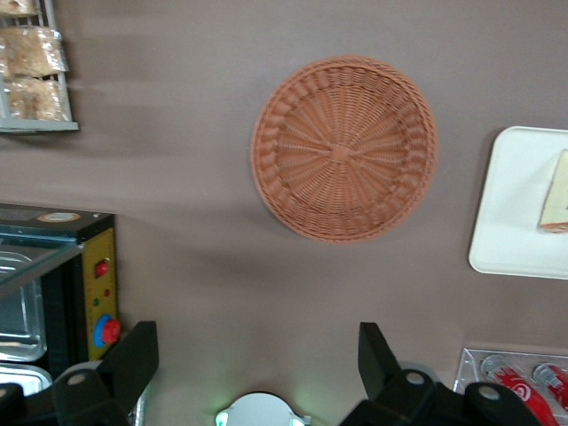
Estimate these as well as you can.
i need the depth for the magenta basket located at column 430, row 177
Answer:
magenta basket not found
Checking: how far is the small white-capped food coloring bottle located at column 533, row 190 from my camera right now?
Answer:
no small white-capped food coloring bottle visible
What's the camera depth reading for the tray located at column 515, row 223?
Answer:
about 621 millimeters
